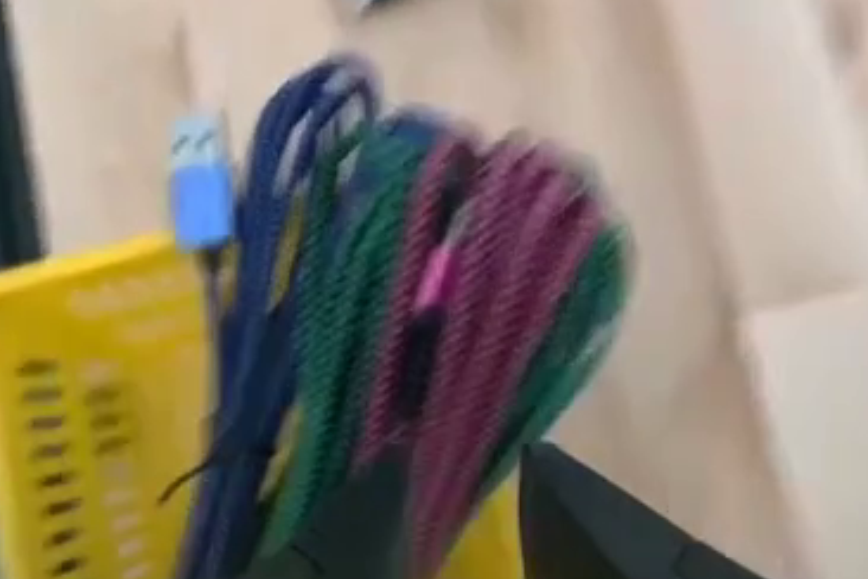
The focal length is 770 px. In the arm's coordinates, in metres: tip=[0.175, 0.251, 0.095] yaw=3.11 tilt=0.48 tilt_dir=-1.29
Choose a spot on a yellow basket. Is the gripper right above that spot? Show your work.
Yellow basket: at (96, 435)
Spot straight below the gripper: (481, 466)
Error right in the picture ≈ -0.106 m
Error up in the picture ≈ 0.004 m
Picture right, in the arm's axes = (cos(yaw), sin(yaw)) = (cos(3.11), sin(3.11)) = (-1.000, 0.032)
Picture up, in the arm's axes = (-sin(yaw), cos(yaw)) = (-0.032, -1.000)
Move = error right × picture right + error up × picture up = -0.106 × (-1.000, 0.032) + 0.004 × (-0.032, -1.000) = (0.106, -0.007) m
Target = tip + move = (0.175, 0.251) + (0.106, -0.007) = (0.281, 0.244) m
Length of the move = √(0.106² + (-0.007)²) = 0.106 m
Lined up (within 0.02 m)? 0.106 ≥ 0.02, so no
